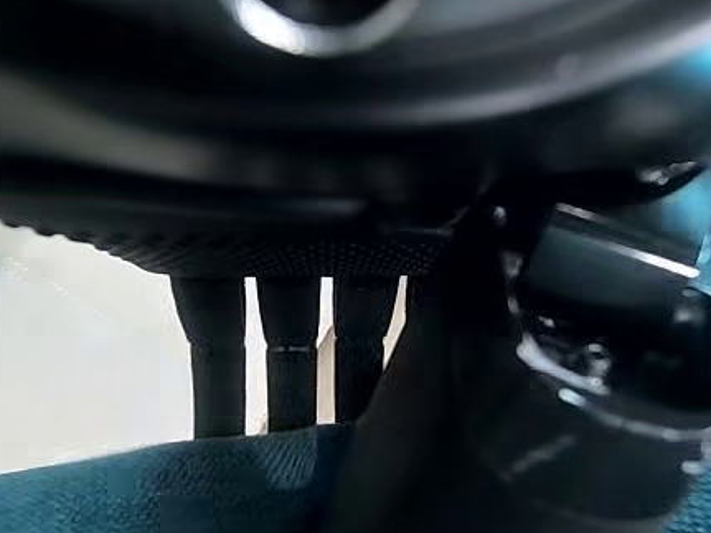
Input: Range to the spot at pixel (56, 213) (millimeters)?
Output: Close to 63 mm.
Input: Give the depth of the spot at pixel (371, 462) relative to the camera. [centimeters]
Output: 7.2 cm.
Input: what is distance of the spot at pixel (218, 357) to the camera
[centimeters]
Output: About 13.7 cm.
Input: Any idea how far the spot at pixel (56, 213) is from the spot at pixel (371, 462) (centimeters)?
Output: Looks like 5.4 cm.
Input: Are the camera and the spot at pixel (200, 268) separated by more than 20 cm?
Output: nope
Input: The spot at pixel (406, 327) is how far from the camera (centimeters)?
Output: Roughly 7.3 cm from the viewpoint.
